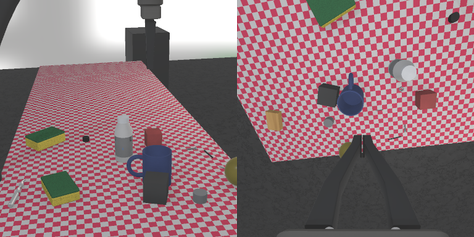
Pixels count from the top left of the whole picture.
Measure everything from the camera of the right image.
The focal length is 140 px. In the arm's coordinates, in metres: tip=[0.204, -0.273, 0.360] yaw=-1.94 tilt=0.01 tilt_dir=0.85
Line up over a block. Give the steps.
Block: at (328, 95)
Spot straight below the gripper: (363, 90)
Gap right in the image ≈ -0.095 m
Gap up in the image ≈ -0.002 m
Image right, in the arm's axes = (cos(yaw), sin(yaw)) = (cos(-1.94), sin(-1.94)) = (-0.361, -0.933)
Image up, in the arm's axes = (-sin(yaw), cos(yaw)) = (0.933, -0.361)
Move = gap right × image right + gap up × image up = -0.095 × (-0.361, -0.933) + (-0.002) × (0.933, -0.361) = (0.032, 0.089) m
Goal = tip + move = (0.204, -0.273) + (0.032, 0.089) = (0.236, -0.184) m
Length of the move = √(0.032² + 0.089²) = 0.095 m
Lined up to begin with (within 0.02 m)? 0.095 ≥ 0.02, so no
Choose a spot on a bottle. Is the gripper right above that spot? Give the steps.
Bottle: at (400, 70)
Spot straight below the gripper: (363, 90)
Gap right in the image ≈ 0.077 m
Gap up in the image ≈ 0.066 m
Image right, in the arm's axes = (cos(yaw), sin(yaw)) = (cos(-1.94), sin(-1.94)) = (-0.361, -0.933)
Image up, in the arm's axes = (-sin(yaw), cos(yaw)) = (0.933, -0.361)
Move = gap right × image right + gap up × image up = 0.077 × (-0.361, -0.933) + 0.066 × (0.933, -0.361) = (0.034, -0.096) m
Goal = tip + move = (0.204, -0.273) + (0.034, -0.096) = (0.238, -0.369) m
Length of the move = √(0.034² + (-0.096)²) = 0.102 m
Lined up (within 0.02 m)? 0.102 ≥ 0.02, so no
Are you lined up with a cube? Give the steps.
Cube: at (425, 99)
Spot straight below the gripper: (363, 90)
Gap right in the image ≈ 0.169 m
Gap up in the image ≈ -0.015 m
Image right, in the arm's axes = (cos(yaw), sin(yaw)) = (cos(-1.94), sin(-1.94)) = (-0.361, -0.933)
Image up, in the arm's axes = (-sin(yaw), cos(yaw)) = (0.933, -0.361)
Move = gap right × image right + gap up × image up = 0.169 × (-0.361, -0.933) + (-0.015) × (0.933, -0.361) = (-0.075, -0.152) m
Goal = tip + move = (0.204, -0.273) + (-0.075, -0.152) = (0.129, -0.425) m
Length of the move = √((-0.075)² + (-0.152)²) = 0.169 m
Lined up (within 0.02 m)? 0.169 ≥ 0.02, so no
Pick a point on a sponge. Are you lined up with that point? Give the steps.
Sponge: at (329, 10)
Spot straight below the gripper: (363, 90)
Gap right in the image ≈ -0.077 m
Gap up in the image ≈ 0.188 m
Image right, in the arm's axes = (cos(yaw), sin(yaw)) = (cos(-1.94), sin(-1.94)) = (-0.361, -0.933)
Image up, in the arm's axes = (-sin(yaw), cos(yaw)) = (0.933, -0.361)
Move = gap right × image right + gap up × image up = -0.077 × (-0.361, -0.933) + 0.188 × (0.933, -0.361) = (0.203, 0.004) m
Goal = tip + move = (0.204, -0.273) + (0.203, 0.004) = (0.407, -0.269) m
Length of the move = √(0.203² + 0.004²) = 0.203 m
Lined up (within 0.02 m)? 0.203 ≥ 0.02, so no
